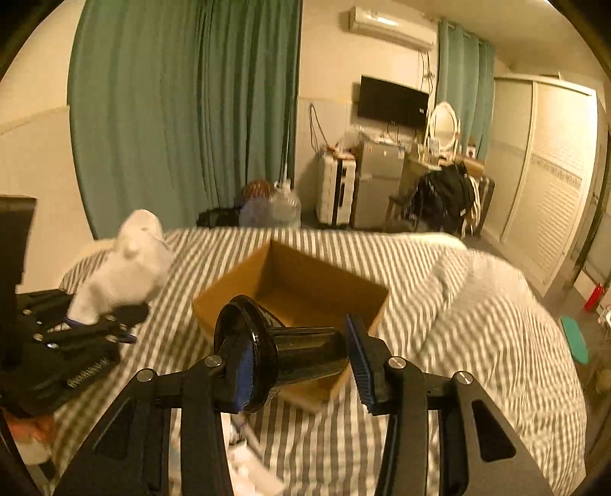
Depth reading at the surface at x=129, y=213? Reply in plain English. Along the camera's viewing axis, the surface at x=129, y=213 is 1.00 metres out.
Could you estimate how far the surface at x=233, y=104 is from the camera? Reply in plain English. From the lens, the surface at x=233, y=104 is about 1.84 metres away.
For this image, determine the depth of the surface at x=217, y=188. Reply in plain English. The range from the camera to the surface at x=217, y=188 is 2.24 metres.
